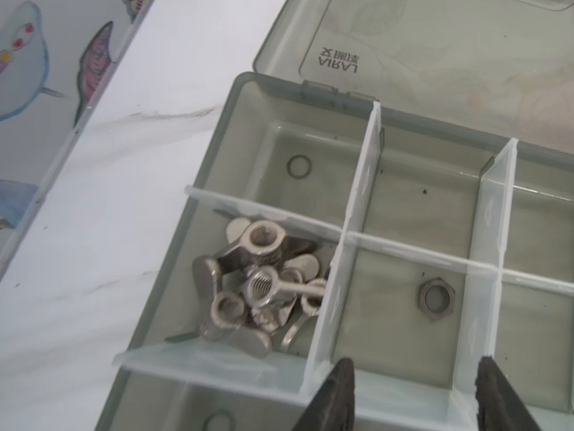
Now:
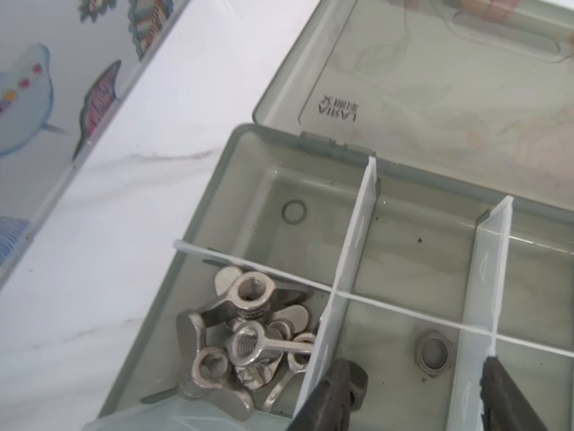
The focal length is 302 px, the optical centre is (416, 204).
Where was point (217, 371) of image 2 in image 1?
[235, 314]
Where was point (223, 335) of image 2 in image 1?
[237, 281]
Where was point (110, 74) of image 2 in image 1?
[102, 36]
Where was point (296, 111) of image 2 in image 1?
[296, 63]
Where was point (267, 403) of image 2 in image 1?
[284, 342]
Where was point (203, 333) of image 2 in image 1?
[218, 278]
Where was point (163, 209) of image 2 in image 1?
[170, 167]
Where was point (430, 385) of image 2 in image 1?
[437, 326]
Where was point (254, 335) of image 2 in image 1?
[268, 279]
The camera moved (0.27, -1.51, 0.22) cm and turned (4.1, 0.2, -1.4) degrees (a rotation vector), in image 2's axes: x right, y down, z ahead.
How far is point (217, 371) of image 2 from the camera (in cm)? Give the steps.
Match in image 1: (235, 314)
Lens distortion: small, but non-square pixels can throw off triangulation
Depth by eye ≈ 14.7 cm
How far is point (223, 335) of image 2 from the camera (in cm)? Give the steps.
Match in image 1: (237, 281)
Lens distortion: small, but non-square pixels can throw off triangulation
Depth by eye ≈ 17.1 cm
